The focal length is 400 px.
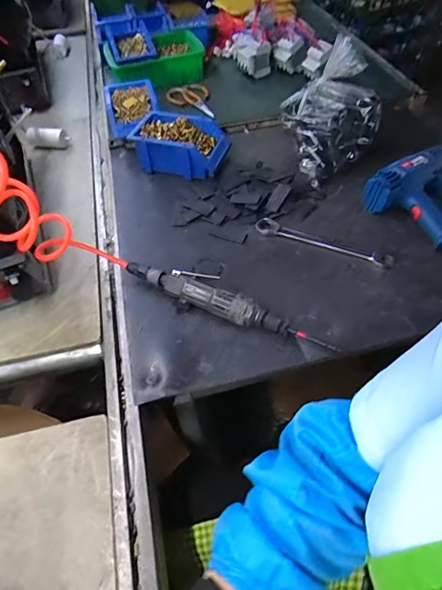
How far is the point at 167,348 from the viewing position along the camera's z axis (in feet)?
1.869

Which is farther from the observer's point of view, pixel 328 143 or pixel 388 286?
pixel 328 143

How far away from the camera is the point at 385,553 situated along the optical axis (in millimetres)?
243

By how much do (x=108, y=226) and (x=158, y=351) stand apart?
11.85 inches

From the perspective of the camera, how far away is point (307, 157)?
2.561ft

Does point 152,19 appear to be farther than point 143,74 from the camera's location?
Yes

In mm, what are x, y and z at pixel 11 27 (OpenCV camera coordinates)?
(-493, -630, 948)

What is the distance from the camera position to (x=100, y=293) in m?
0.650

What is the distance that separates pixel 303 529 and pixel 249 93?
3.395 feet

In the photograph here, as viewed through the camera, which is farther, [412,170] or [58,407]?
[58,407]

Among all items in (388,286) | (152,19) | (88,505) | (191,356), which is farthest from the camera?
(152,19)

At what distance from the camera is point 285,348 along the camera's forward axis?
1.833 feet

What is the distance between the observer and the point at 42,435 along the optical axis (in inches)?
19.87

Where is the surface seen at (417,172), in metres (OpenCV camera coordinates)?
(0.343, -0.214, 0.704)

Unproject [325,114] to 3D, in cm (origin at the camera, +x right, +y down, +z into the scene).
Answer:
(19.6, -33.8, 75.3)

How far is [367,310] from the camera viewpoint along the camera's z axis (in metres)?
0.610

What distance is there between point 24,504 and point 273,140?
0.763 m

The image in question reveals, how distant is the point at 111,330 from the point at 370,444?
1.366 ft

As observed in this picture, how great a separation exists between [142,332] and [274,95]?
765 millimetres

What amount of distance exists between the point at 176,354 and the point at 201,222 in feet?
0.904

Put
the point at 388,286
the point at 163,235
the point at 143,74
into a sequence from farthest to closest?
the point at 143,74
the point at 163,235
the point at 388,286

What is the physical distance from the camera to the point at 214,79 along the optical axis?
111.3 centimetres

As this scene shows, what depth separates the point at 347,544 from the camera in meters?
0.314
